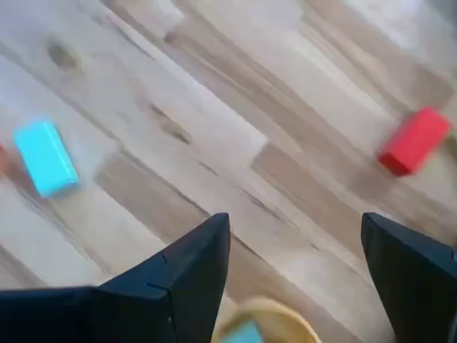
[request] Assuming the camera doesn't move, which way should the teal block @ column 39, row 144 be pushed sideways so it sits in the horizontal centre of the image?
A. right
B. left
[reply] A. right
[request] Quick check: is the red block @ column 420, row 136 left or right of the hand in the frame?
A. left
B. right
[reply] B. right
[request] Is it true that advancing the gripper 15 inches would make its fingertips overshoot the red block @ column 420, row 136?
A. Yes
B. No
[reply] A. Yes
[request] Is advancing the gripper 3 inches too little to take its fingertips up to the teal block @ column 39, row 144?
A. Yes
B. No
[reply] A. Yes
